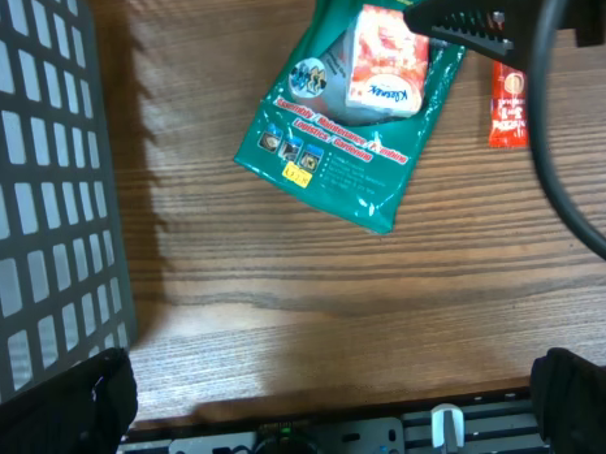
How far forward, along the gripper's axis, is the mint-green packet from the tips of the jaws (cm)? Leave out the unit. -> 25
